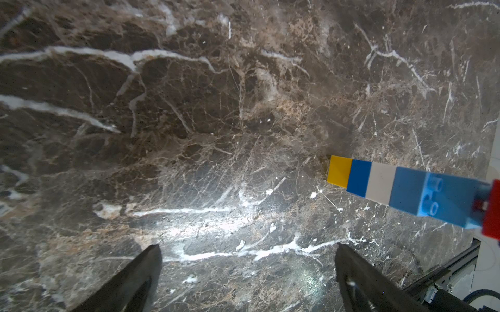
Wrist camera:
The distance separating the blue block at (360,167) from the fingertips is 14 cm.
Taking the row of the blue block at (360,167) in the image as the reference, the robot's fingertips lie below it.
